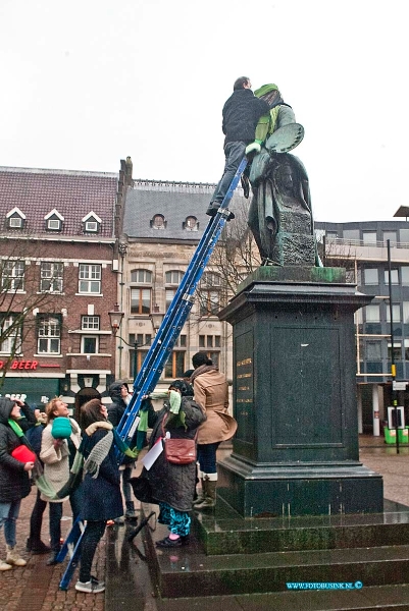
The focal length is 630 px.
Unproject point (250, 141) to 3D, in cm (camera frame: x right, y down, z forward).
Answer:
(62, -224, 853)

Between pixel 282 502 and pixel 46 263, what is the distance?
2979 centimetres

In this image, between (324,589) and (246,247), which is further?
(246,247)

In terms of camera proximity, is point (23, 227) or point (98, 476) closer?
point (98, 476)

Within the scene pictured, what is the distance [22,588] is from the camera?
6418mm

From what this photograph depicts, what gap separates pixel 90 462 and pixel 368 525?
2.78 m

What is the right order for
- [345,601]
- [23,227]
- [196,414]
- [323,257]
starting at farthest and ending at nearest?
1. [23,227]
2. [323,257]
3. [196,414]
4. [345,601]

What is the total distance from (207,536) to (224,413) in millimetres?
1987

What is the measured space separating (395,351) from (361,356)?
2.77 metres

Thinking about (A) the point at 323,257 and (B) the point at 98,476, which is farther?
(A) the point at 323,257

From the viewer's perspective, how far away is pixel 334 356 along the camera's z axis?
7289 millimetres

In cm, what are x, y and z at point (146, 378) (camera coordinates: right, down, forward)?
(-79, 99, 848)

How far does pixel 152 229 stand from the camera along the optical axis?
39.2 metres

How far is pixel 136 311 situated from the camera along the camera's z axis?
37.6m

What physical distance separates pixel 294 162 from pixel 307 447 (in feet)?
12.1

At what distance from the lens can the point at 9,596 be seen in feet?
20.1

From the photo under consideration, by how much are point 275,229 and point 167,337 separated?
219cm

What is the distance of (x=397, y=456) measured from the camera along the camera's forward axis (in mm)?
24094

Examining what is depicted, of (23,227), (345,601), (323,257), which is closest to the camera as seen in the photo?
(345,601)

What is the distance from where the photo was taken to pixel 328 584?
553cm

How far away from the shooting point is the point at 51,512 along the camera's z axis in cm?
767

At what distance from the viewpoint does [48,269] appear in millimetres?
34531

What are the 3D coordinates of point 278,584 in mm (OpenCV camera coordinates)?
(654, 2450, 5512)
